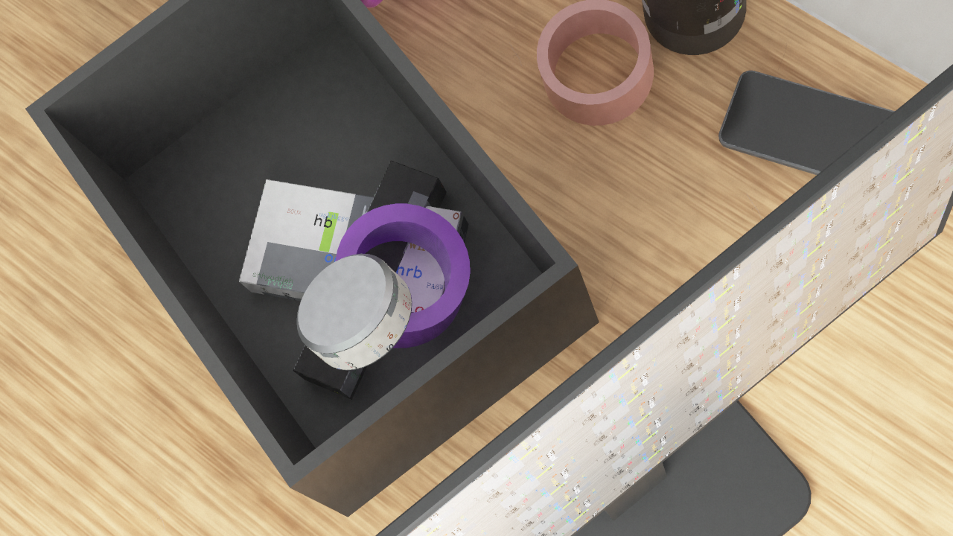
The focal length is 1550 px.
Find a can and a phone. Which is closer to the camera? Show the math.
Can: pixel (354, 312), depth ≈ 113.7 cm
Phone: pixel (794, 122), depth ≈ 128.9 cm
Comparison: 113.7 < 128.9
Closer to the camera: can
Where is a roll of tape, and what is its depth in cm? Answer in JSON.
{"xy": [427, 237], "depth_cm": 124.6}
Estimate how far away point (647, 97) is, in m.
1.325
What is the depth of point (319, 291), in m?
1.167
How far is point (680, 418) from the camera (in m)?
1.001
